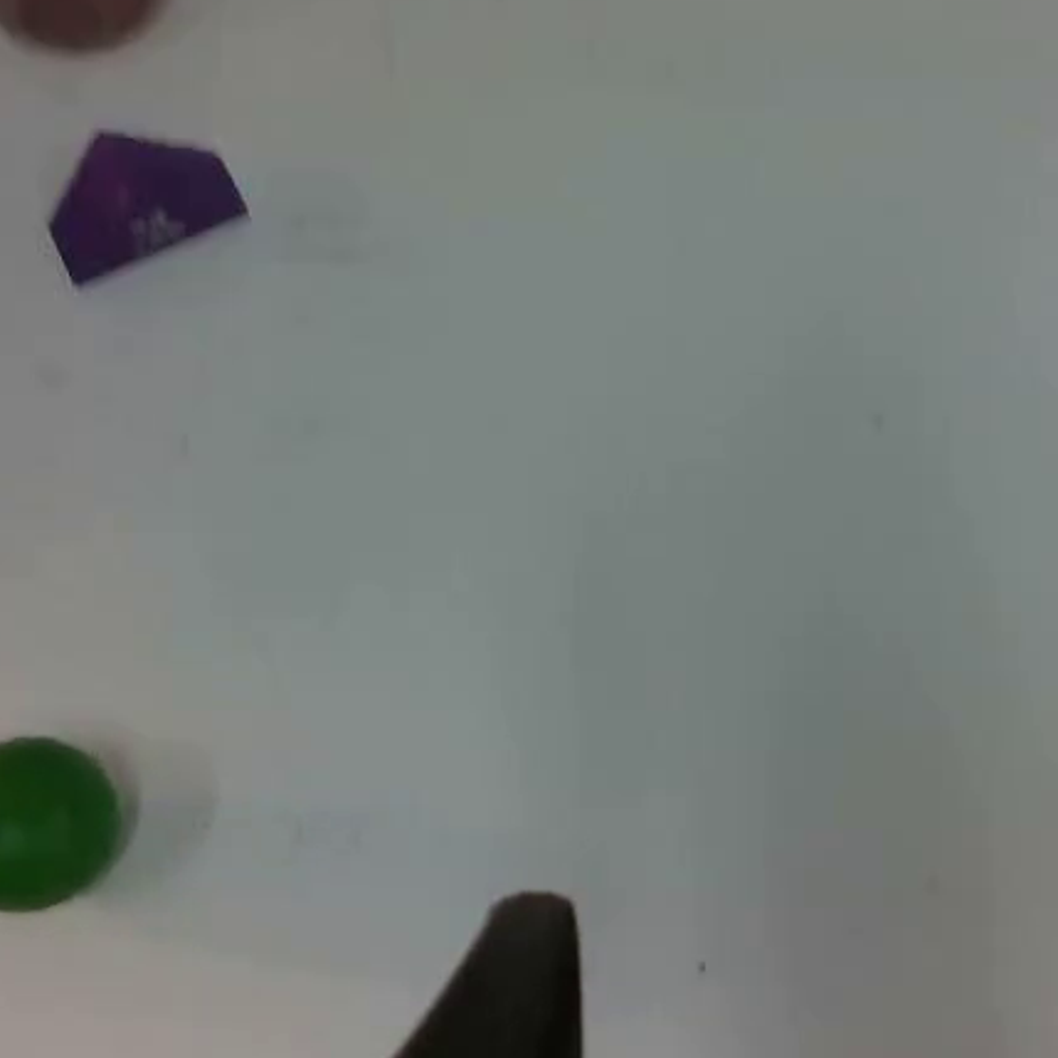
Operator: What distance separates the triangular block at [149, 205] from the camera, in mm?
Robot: Roughly 475 mm from the viewpoint.
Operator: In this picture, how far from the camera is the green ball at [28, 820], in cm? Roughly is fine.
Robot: Maybe 38 cm.
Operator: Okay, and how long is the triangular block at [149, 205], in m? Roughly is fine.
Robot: 0.06 m end to end.
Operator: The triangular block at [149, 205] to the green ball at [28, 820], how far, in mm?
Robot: ~204 mm
